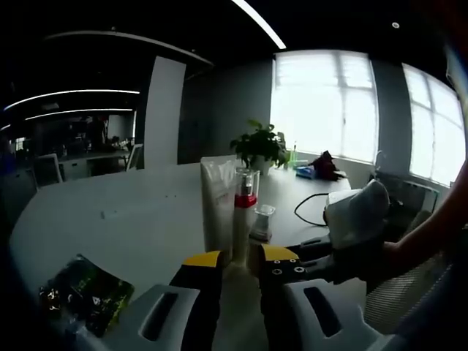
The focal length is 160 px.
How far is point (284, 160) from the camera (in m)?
0.98
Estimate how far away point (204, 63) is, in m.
2.68
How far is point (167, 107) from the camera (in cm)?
246.2
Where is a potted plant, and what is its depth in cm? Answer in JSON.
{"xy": [260, 149], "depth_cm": 92.1}
